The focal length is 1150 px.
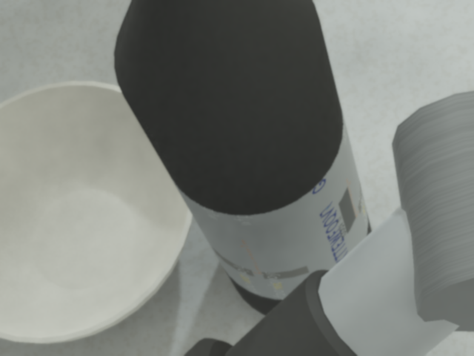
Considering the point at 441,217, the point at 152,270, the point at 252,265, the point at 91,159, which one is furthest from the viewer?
the point at 91,159

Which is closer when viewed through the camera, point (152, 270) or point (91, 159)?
point (152, 270)

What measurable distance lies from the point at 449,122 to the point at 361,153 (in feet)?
0.920

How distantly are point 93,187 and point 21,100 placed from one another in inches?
2.76

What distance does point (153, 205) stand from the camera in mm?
706

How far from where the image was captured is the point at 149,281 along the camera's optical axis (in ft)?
2.208

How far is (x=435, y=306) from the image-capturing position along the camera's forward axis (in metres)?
0.419

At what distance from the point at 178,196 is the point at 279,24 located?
0.830ft

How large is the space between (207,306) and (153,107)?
0.796ft

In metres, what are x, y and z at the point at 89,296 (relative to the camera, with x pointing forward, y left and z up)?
(0.692, 0.088, -0.071)

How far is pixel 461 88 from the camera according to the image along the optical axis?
0.708m

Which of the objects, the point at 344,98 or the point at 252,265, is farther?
the point at 344,98

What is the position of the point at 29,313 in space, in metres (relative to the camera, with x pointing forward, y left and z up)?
(0.684, 0.123, -0.080)

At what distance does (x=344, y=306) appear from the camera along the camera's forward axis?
0.444 m

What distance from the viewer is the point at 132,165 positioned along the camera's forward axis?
71.7 centimetres

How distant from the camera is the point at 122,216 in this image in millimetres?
712

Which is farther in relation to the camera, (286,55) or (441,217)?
(286,55)

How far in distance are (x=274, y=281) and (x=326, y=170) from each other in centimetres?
9.9

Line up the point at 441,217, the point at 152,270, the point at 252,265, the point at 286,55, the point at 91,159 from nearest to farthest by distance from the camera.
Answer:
1. the point at 441,217
2. the point at 286,55
3. the point at 252,265
4. the point at 152,270
5. the point at 91,159

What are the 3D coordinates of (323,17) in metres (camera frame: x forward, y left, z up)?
(0.750, -0.056, 0.104)

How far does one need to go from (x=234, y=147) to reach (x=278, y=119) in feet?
0.071

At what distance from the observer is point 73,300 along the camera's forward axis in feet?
2.274

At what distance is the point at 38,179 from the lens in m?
0.729
